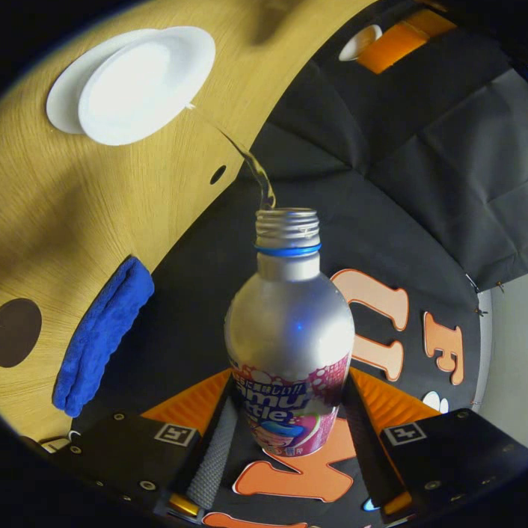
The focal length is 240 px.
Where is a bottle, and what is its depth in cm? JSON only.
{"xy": [288, 328], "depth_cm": 8.9}
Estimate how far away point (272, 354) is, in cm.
8.8
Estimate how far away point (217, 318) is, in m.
0.467
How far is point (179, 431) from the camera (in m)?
0.062
